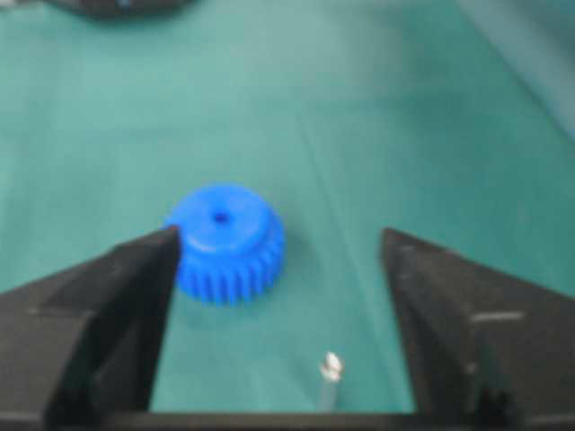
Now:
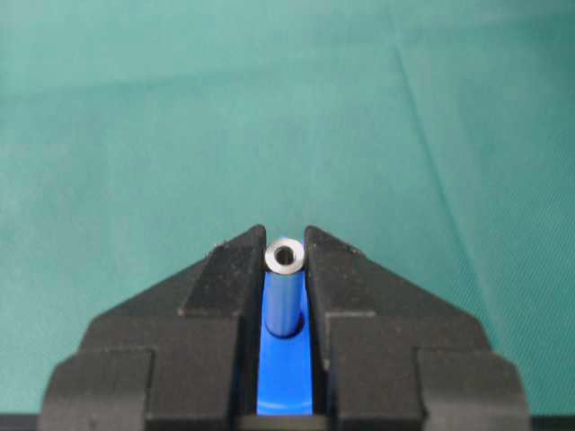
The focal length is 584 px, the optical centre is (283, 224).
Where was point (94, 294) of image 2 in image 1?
[106, 231]
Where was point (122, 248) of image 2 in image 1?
[124, 208]
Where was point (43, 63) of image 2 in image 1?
[75, 115]
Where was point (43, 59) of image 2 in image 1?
[75, 113]
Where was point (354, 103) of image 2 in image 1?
[271, 137]
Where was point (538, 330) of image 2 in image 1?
[373, 245]
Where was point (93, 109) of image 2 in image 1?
[107, 139]
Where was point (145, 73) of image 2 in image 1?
[140, 121]
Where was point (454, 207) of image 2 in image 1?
[328, 187]
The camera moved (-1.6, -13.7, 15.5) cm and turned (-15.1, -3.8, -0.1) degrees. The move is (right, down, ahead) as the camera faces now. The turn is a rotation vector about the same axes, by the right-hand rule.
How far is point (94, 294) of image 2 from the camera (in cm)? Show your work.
Same point in image 1: (106, 231)
Lens distortion: small
Without the rotation = (106, 231) rotated by (15.1, 3.8, 0.1) degrees = (143, 75)
Parallax in y = 75 - 294 = -219 px
Pixels from centre = 75 - 224 = -149 px
Depth = (focal length * move down - pixels from centre * move ahead) / parallax = (584 * (-13.7) - (-149) * 15.5) / (-219) = (-8000.8 - (-2309.5)) / (-219) = -5691.3 / (-219) = 26.0 cm
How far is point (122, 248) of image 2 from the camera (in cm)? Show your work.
Same point in image 1: (124, 208)
Lens distortion: small
Without the rotation = (124, 208) rotated by (15.1, 3.8, 0.1) degrees = (159, 50)
Parallax in y = 50 - 248 = -198 px
Pixels from centre = 50 - 224 = -174 px
Depth = (focal length * move down - pixels from centre * move ahead) / parallax = (584 * (-13.7) - (-174) * 15.5) / (-198) = (-8000.8 - (-2697)) / (-198) = -5303.8 / (-198) = 26.8 cm
